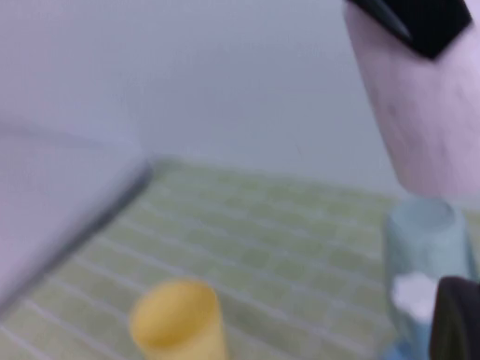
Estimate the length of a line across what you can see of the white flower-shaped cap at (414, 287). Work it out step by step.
True size ≈ 2.8 cm
Edge pixels: (410, 316), (417, 272)
Size in the image = √((417 - 410)² + (316 - 272)²) = 45 px
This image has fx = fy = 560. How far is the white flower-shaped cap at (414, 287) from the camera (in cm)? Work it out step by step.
Distance = focal length × true size / size in the image = 560 × 2.8 / 45 = 34.8 cm
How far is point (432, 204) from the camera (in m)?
0.39
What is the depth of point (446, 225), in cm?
38.8
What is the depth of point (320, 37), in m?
0.65
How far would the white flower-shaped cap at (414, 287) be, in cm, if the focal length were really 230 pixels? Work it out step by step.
Distance = focal length × true size / size in the image = 230 × 2.8 / 45 = 14.3 cm
